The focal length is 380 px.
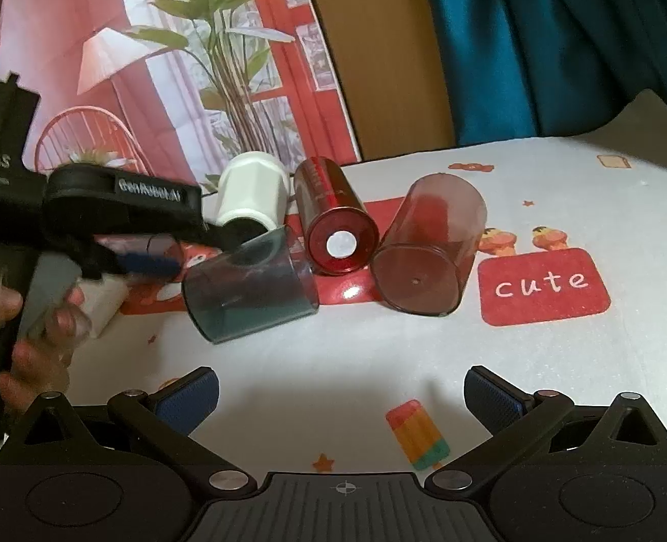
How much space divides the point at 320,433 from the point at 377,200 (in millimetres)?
291

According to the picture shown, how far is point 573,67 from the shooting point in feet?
1.229

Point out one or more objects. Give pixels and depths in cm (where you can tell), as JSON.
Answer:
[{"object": "poster backdrop", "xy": [155, 51], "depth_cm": 66.8}, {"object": "tablecloth", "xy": [588, 381], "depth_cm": 16.9}, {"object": "teal curtain", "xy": [588, 25], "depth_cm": 30.6}, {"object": "clear reddish cup", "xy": [425, 254]}]

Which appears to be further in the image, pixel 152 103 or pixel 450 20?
pixel 152 103

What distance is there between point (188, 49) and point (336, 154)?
407 millimetres

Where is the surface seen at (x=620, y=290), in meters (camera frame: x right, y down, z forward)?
(0.199, 0.012, 0.209)

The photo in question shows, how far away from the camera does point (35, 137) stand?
0.771m

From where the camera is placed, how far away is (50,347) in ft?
0.517

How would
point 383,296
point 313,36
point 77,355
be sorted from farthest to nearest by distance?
1. point 313,36
2. point 77,355
3. point 383,296

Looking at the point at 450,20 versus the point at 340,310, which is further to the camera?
the point at 450,20

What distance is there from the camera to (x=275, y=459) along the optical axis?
0.197m

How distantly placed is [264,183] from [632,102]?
51.1 centimetres

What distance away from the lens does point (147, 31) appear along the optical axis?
2.093ft

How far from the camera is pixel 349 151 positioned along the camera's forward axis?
78.7cm

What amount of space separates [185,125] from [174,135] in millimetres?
41

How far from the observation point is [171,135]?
2.591 ft

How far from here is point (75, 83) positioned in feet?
2.279

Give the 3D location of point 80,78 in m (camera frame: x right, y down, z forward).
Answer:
(-0.625, -0.473, 0.688)
